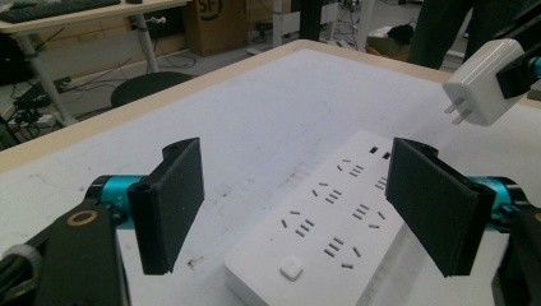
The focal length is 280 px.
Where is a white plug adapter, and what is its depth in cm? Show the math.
Location: (472, 89)
Edge pixels: (465, 62), (509, 106)
Size in pixels = √((509 - 465)² + (106 - 62)²) = 62 px
Real size ≈ 4.7 cm
Distance = focal length × real size / size in pixels = 280 × 4.7 / 62 = 21.2 cm
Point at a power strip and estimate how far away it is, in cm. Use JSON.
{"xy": [306, 260], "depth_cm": 18.9}
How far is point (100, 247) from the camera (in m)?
0.05
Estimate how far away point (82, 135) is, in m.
0.37
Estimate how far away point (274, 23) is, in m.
2.20
